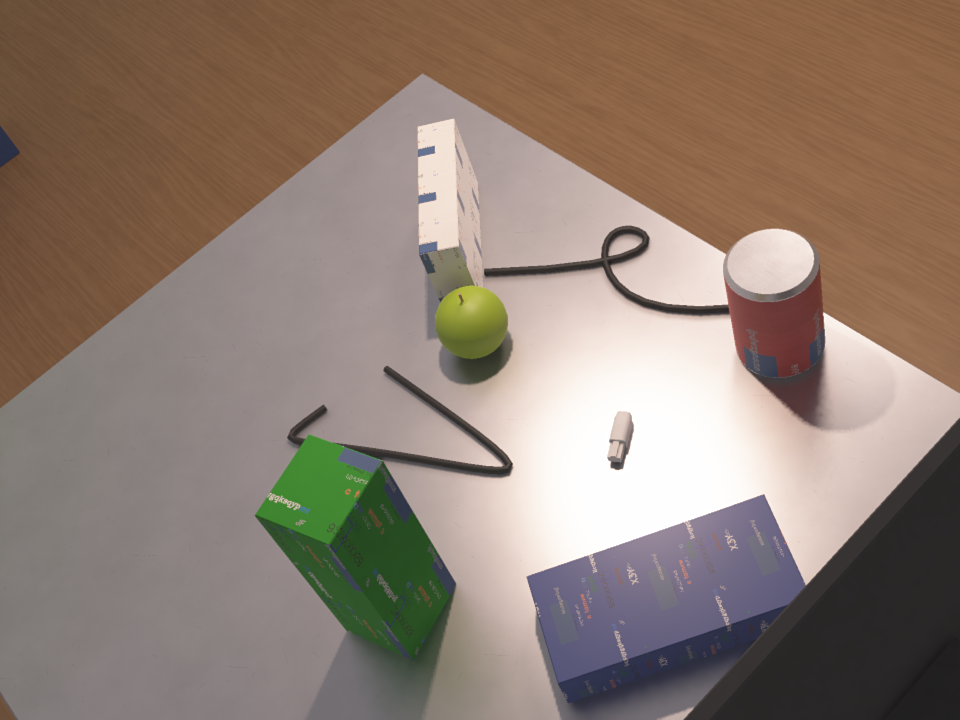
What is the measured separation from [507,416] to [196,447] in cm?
29.6

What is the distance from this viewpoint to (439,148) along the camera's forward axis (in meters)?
1.194

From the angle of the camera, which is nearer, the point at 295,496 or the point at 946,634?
the point at 946,634

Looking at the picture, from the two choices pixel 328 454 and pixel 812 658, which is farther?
pixel 328 454

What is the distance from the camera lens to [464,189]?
1197mm

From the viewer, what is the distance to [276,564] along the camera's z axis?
3.518 feet

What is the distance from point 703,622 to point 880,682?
346 mm

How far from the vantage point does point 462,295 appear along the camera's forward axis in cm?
111.7

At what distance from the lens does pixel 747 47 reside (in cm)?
223.9

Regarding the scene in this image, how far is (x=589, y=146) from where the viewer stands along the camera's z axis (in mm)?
2194

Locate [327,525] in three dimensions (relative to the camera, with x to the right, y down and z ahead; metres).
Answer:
(-0.102, 0.111, 0.850)

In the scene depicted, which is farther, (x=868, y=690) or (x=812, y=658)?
(x=868, y=690)

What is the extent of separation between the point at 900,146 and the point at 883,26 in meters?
0.291

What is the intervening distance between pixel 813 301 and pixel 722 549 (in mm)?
210

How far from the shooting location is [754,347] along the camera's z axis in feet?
3.368

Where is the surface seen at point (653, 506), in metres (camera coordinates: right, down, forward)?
(0.138, 0.117, 1.012)

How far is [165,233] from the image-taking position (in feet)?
7.697

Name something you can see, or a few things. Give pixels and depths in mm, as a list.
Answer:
- can (775, 302): 970 mm
